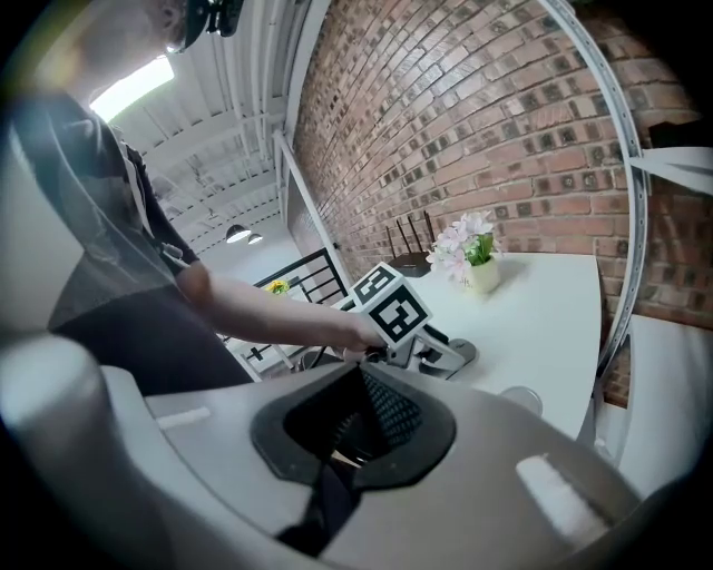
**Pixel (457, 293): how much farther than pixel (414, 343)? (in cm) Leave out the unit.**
24.9

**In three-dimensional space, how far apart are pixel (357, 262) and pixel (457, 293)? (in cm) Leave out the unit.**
147.2

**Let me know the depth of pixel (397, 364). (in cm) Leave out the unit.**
20.1

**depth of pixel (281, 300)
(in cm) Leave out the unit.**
22.2

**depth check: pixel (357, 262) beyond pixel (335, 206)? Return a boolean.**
True

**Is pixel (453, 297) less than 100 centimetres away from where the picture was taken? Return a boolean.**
True

